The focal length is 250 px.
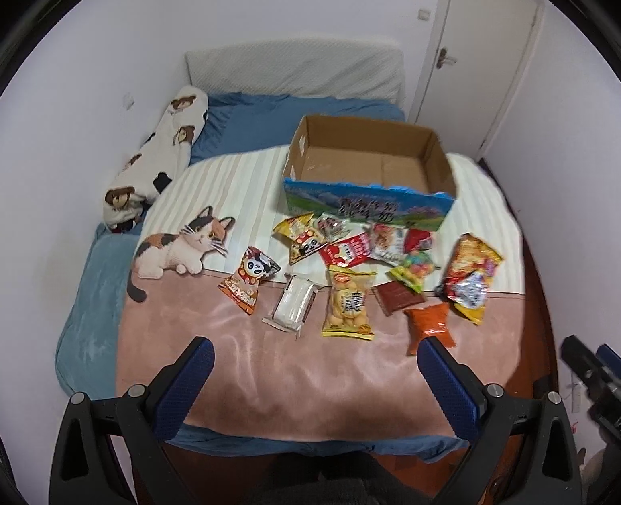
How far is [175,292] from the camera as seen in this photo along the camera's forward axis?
419mm

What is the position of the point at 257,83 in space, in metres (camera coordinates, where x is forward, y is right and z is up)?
(1.227, -0.327, 1.036)

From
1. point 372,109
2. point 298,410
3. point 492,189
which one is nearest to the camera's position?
point 298,410

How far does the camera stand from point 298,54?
3.557 ft

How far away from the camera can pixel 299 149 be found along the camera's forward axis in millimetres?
530

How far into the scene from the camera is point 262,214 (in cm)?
50.2

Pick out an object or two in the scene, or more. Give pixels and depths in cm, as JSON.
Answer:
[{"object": "yellow biscuit bag", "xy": [347, 303], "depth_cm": 39.9}, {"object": "brown bar", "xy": [398, 296], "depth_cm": 41.9}, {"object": "panda packet", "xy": [249, 286], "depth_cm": 41.9}, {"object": "cardboard box", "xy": [365, 203], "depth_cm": 44.3}, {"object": "white wrapped bar", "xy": [292, 305], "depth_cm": 40.6}]

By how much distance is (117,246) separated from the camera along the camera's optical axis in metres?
0.757

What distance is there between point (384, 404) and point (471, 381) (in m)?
0.346

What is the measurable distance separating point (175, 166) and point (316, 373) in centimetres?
106.7

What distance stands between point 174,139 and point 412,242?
1.248m

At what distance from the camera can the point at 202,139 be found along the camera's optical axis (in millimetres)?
1130

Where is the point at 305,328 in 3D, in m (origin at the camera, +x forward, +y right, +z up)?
(0.407, -0.008, -0.128)

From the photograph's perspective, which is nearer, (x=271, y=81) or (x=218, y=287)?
(x=218, y=287)

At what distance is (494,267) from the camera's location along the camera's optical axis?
0.394 m

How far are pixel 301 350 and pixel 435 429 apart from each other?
29.4 cm

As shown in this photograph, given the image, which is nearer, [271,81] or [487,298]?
[487,298]

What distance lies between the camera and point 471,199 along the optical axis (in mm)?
500
